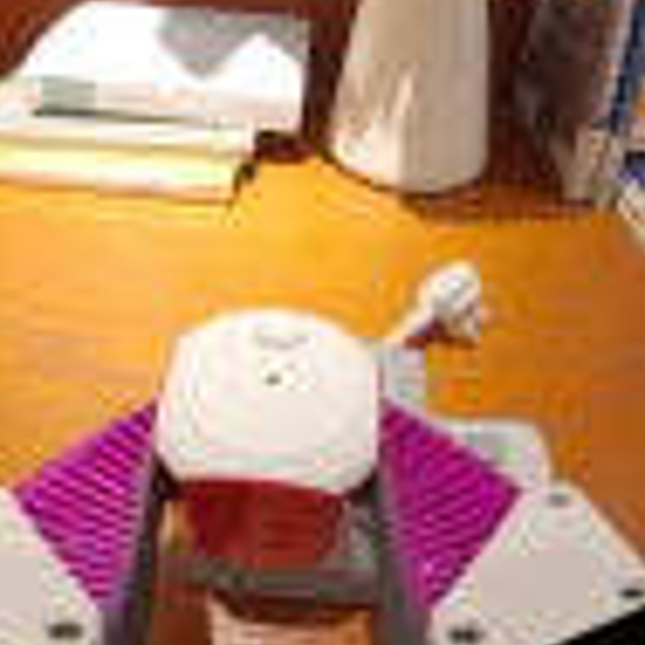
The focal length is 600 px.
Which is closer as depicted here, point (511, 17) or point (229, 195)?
point (229, 195)

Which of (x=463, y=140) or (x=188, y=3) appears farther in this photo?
(x=188, y=3)

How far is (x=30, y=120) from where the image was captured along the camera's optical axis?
0.413 metres

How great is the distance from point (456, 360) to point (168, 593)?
18.4cm

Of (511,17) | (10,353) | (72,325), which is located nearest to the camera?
(10,353)

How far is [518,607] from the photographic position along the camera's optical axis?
8.1 cm

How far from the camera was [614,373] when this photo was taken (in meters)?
0.309

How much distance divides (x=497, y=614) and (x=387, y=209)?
13.91 inches

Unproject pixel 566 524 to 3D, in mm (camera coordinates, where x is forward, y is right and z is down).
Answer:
(100, 45, 40)

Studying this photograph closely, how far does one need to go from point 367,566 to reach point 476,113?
0.323 meters

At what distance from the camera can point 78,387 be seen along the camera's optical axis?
0.281 metres

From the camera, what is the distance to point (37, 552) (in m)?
0.088

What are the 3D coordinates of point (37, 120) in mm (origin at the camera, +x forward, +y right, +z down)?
(414, -223, -151)

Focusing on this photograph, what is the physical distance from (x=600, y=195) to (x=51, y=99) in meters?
0.432

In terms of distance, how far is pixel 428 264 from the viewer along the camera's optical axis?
37.0 cm

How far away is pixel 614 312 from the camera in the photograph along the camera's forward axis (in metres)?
0.344

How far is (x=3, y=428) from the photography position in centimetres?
25.7

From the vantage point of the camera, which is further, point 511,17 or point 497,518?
point 511,17

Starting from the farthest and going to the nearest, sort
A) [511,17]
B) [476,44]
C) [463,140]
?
[511,17] > [463,140] > [476,44]

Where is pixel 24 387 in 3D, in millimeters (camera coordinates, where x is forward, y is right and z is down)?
(276, -147, 40)

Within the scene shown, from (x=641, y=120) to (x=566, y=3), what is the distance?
0.385 ft

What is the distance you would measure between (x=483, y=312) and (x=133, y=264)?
0.675ft

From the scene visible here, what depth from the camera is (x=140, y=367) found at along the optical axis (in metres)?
0.295
